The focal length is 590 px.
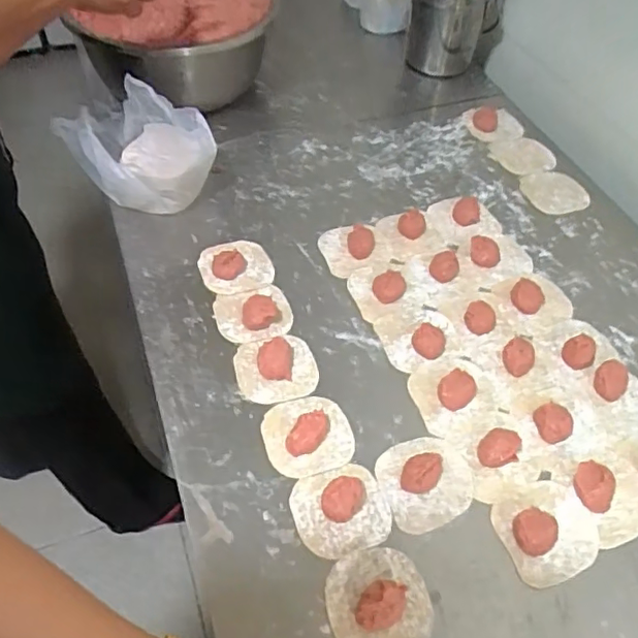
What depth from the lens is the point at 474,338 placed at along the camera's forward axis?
24.37 inches

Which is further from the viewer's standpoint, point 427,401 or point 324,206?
point 324,206

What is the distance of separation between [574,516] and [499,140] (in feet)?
1.741

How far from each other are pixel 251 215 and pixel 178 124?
14.0 cm

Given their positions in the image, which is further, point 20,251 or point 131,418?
point 131,418

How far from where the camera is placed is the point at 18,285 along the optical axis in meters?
0.789

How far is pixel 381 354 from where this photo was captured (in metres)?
0.604

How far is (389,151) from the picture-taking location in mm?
805

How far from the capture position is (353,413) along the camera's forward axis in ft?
1.848

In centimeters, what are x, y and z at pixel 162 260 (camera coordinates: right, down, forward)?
(-17.6, -6.5, 66.7)

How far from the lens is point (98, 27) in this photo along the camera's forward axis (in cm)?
80.5

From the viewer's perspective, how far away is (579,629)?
1.480 feet

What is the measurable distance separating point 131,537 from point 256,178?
2.829ft

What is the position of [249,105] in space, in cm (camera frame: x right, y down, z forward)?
(-10.1, -30.8, 85.8)

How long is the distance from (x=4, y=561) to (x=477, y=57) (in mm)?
913

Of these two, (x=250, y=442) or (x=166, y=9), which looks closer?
(x=250, y=442)

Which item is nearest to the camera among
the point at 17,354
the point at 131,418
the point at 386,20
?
the point at 17,354

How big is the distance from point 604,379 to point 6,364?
721mm

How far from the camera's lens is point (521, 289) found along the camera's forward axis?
648 millimetres

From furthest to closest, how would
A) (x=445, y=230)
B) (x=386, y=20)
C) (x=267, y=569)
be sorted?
(x=386, y=20), (x=445, y=230), (x=267, y=569)

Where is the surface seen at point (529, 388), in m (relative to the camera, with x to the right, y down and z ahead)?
(0.206, 0.068, 0.582)

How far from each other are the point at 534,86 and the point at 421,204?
0.389 metres

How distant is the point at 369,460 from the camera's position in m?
0.529
